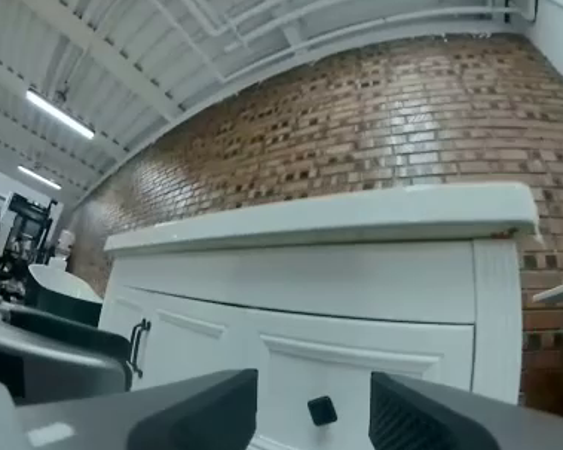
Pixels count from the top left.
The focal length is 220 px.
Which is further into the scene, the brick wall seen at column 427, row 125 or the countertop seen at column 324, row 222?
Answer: The brick wall, it's more distant.
